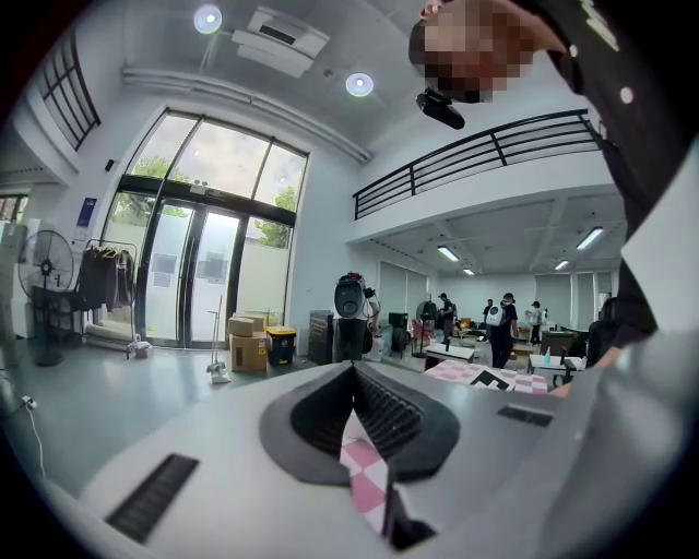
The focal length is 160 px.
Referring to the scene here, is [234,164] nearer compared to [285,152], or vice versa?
[234,164]

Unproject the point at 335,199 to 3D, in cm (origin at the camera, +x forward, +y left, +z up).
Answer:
(356.4, 32.0, 189.1)

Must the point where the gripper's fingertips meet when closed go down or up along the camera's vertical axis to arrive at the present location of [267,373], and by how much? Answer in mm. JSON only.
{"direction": "down", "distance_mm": 1210}

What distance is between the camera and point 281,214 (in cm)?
302.5

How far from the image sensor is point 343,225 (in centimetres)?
368.1

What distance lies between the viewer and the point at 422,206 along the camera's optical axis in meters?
2.319

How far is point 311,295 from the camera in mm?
3162

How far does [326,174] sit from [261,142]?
5.428 ft

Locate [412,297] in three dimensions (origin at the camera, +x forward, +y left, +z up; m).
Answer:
(5.728, -2.270, -0.610)

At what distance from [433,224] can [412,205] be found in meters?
0.709

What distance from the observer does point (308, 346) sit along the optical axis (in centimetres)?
271.0

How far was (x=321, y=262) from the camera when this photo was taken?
3.326 m

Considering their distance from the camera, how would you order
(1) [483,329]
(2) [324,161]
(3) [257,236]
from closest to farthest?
(3) [257,236] → (2) [324,161] → (1) [483,329]

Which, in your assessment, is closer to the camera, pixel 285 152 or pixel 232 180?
pixel 232 180

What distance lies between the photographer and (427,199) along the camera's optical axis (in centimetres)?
224.9

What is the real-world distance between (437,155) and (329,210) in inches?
94.90

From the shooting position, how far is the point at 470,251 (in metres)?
3.820

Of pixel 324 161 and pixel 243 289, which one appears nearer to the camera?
pixel 243 289

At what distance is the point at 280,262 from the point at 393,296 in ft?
11.272

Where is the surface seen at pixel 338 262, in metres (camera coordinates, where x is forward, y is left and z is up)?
(3.580, 0.256, 0.400)

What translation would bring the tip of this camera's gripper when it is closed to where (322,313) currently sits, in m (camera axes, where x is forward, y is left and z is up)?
(2.382, 0.425, -0.461)

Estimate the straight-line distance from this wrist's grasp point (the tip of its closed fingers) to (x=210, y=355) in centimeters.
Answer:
311.5

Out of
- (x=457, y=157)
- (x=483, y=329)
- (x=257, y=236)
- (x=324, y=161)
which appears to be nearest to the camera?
(x=457, y=157)

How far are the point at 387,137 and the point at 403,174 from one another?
130.6cm

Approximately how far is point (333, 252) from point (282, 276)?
118.5 cm

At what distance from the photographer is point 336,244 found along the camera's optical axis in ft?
11.705

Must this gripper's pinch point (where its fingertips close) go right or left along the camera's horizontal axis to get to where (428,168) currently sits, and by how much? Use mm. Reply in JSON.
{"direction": "right", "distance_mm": 1406}
